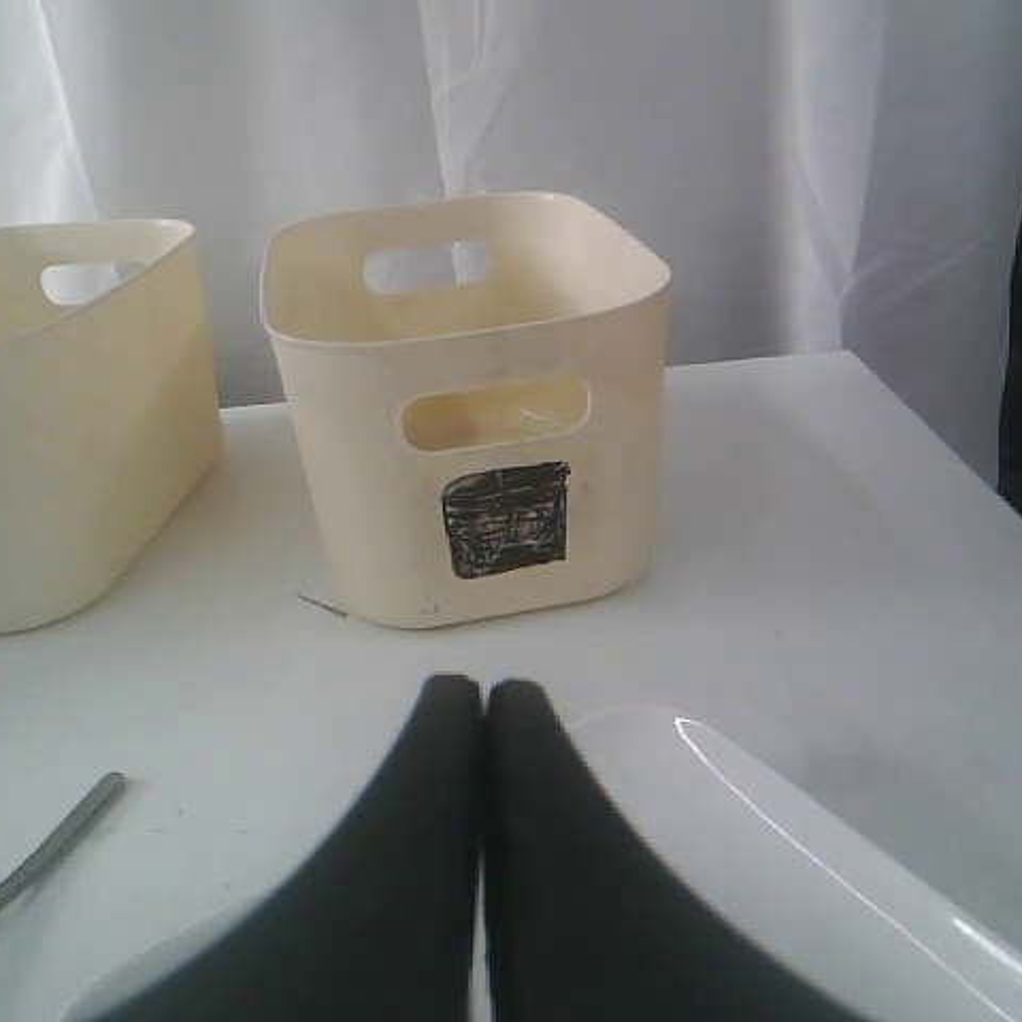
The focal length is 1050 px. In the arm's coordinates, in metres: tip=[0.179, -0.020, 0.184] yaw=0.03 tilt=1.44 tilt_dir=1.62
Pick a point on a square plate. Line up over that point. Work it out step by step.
Square plate: at (805, 854)
Where the gripper would land: below the image
Gap right in the image ≈ 0.081 m
Gap up in the image ≈ 0.152 m
Image right, in the arm's axes = (cos(yaw), sin(yaw)) = (cos(0.03), sin(0.03)) = (1.000, 0.030)
Image up, in the arm's axes = (-sin(yaw), cos(yaw)) = (-0.030, 1.000)
Move = gap right × image right + gap up × image up = 0.081 × (1.000, 0.030) + 0.152 × (-0.030, 1.000) = (0.076, 0.154) m
Target = tip + move = (0.179, -0.020) + (0.076, 0.154) = (0.255, 0.134) m
Distance to move = √(0.076² + 0.154²) = 0.172 m
Lined up before the move (within 0.02 m)? 0.172 ≥ 0.02, so no
